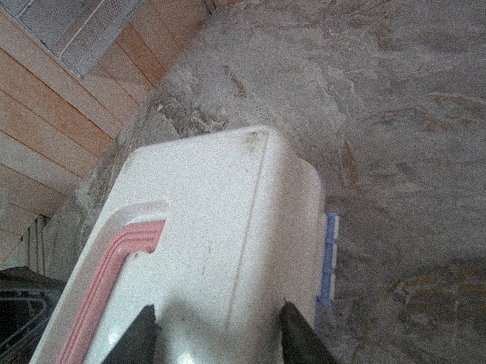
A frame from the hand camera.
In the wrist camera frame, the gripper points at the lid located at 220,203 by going up.
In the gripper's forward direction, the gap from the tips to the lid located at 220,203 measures 31 mm.
